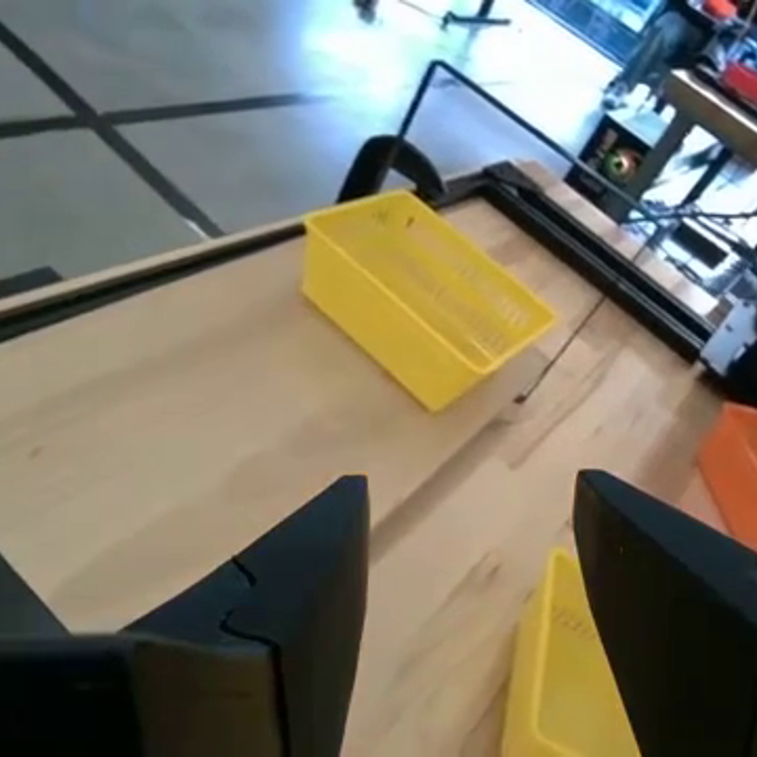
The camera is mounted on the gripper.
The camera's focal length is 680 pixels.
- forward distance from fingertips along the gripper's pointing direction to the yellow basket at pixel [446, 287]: 42.7 cm
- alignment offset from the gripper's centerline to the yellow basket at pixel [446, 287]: right: 1.8 cm, then down: 5.3 cm
